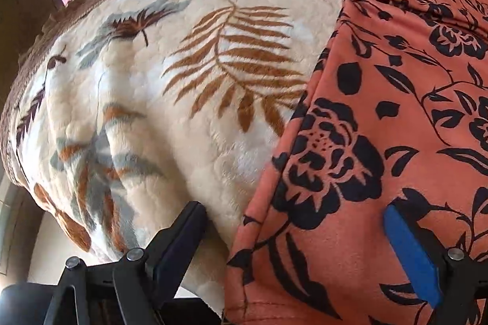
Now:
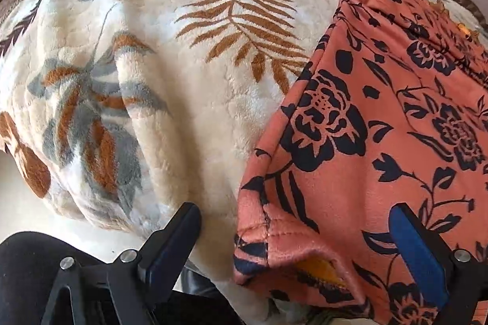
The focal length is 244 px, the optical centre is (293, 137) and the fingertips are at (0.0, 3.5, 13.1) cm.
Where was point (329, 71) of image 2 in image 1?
[329, 98]
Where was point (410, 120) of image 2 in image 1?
[441, 134]
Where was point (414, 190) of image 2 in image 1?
[447, 225]
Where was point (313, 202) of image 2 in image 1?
[318, 262]
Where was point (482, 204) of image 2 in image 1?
out of view
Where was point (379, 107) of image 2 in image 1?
[398, 127]
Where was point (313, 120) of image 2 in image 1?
[311, 167]
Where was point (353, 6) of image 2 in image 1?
[358, 2]
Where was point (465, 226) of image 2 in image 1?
out of view
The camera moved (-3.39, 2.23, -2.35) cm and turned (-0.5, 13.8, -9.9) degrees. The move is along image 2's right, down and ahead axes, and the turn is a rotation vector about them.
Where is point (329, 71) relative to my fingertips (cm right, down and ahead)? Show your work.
Same point in image 1: (329, 98)
Lens distortion: small
Corrected for the turn = (329, 98) rotated by (0.5, -13.8, 9.9) degrees = (277, 98)
Disparity in x = 277 - 329 = -52 px
Pixels from centre = 277 - 293 = -16 px
Depth = (focal length × move right - pixels from centre × move ahead) / disparity = (244 × (-3.39) - (-16) × (-2.35)) / (-52) = (-827.16 - 37.6) / (-52) = -864.76 / (-52) = 16.6 cm
Right of the camera ≈ 2.6 cm
Down from the camera ≈ -4.7 cm
Offset = (right, down, depth) - fingertips = (2.6, -4.7, 16.6) - (0.0, 3.5, 13.1) = (2.6, -8.2, 3.5) cm
Between the fingers? no
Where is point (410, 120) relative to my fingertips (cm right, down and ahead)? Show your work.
Same point in image 1: (441, 134)
Lens distortion: too large to triangulate
Depth by eye ≈ 17.4 cm
Right of the camera ≈ 9.1 cm
Down from the camera ≈ -1.3 cm
Offset = (right, down, depth) - fingertips = (9.1, -1.3, 17.4) - (0.0, 3.5, 13.1) = (9.1, -4.8, 4.3) cm
Between the fingers? no
